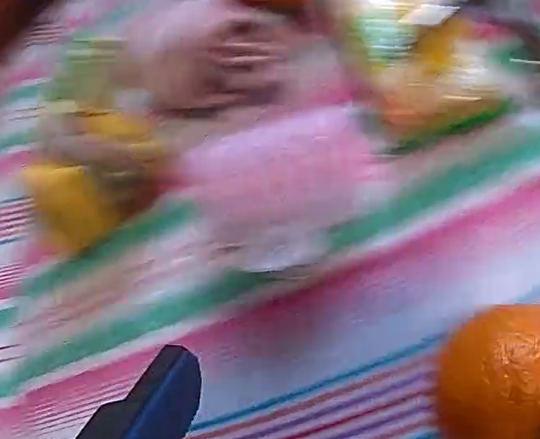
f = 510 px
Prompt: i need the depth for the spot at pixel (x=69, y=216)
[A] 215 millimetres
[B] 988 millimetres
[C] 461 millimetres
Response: A

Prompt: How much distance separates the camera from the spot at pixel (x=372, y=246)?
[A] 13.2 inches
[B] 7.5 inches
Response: B

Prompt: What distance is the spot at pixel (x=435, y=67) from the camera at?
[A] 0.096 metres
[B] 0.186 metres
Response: B

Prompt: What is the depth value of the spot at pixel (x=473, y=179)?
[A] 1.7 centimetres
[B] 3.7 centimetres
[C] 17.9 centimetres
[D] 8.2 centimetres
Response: C

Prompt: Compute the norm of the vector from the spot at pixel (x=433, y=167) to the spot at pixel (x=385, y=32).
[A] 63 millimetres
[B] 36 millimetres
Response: A

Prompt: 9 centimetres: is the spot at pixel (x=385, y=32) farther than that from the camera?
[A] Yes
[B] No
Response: A

